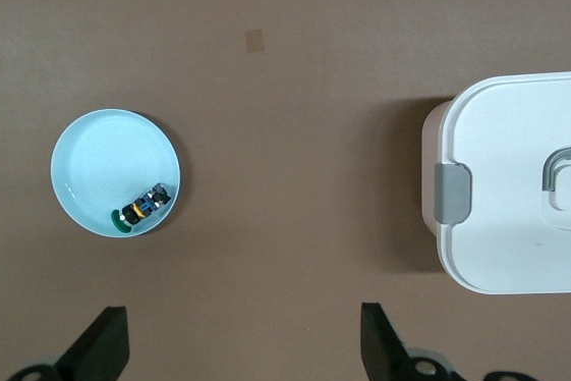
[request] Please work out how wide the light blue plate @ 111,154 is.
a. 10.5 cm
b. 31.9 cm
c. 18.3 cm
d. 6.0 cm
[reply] c
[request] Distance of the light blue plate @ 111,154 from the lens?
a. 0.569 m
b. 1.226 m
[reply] a
